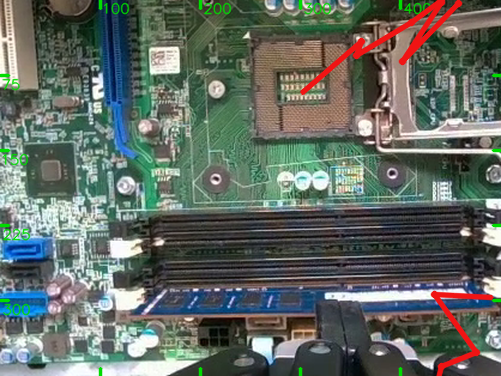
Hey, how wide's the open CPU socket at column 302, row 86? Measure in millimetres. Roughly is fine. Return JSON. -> {"value_mm": 40}
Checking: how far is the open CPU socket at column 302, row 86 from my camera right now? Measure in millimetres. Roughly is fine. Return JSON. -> {"value_mm": 198}
